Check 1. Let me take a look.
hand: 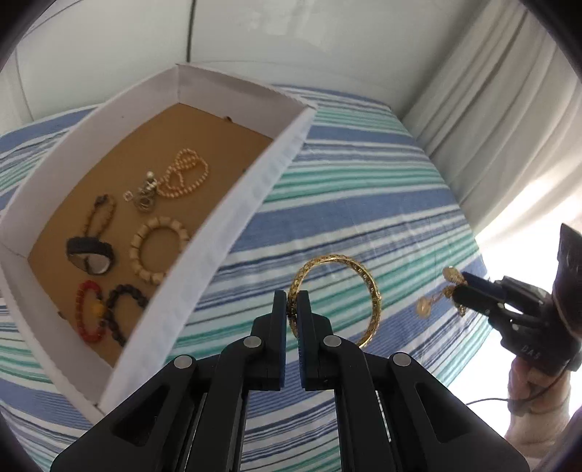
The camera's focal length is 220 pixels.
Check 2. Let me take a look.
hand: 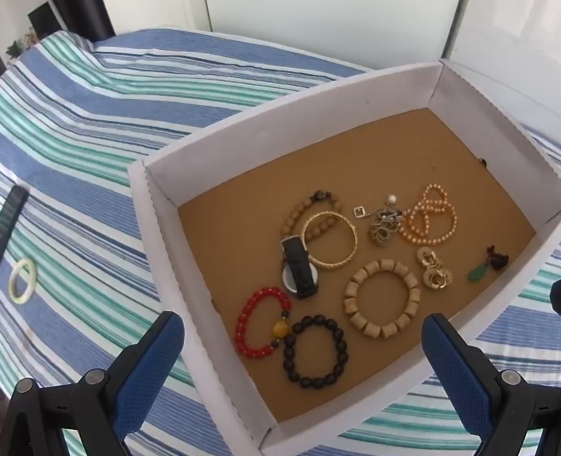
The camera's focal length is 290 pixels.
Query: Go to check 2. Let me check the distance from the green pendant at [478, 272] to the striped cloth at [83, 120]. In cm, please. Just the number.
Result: 75.4
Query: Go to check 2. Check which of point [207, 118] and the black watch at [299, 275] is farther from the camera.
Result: point [207, 118]
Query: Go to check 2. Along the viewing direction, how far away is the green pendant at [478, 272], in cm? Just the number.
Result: 29.2
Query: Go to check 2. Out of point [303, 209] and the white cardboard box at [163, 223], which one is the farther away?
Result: point [303, 209]
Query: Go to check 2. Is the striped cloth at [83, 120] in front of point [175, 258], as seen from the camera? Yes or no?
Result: no
